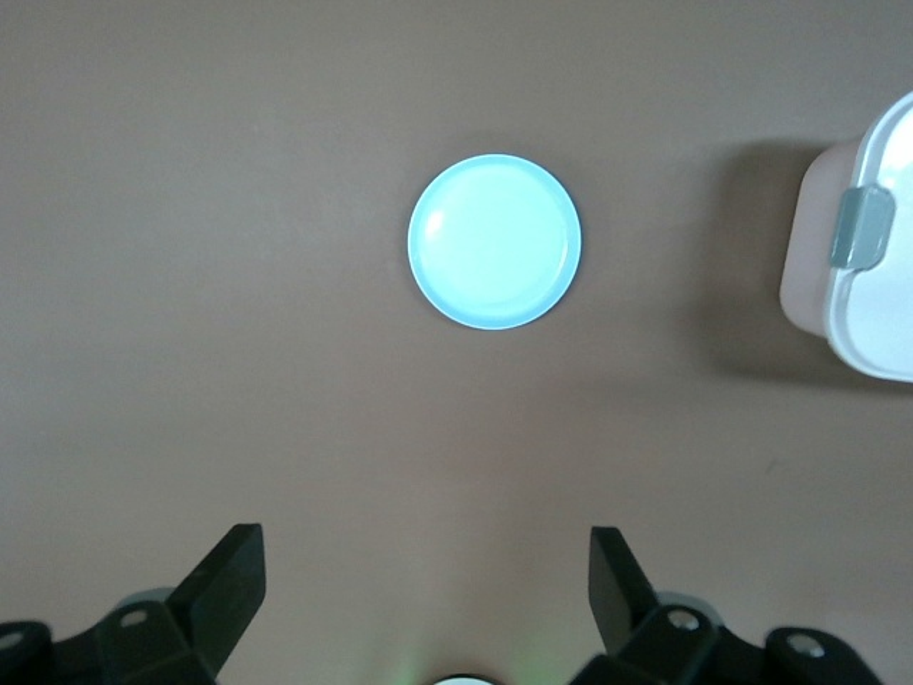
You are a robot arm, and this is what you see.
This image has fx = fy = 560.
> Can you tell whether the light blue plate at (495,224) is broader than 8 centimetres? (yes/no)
yes
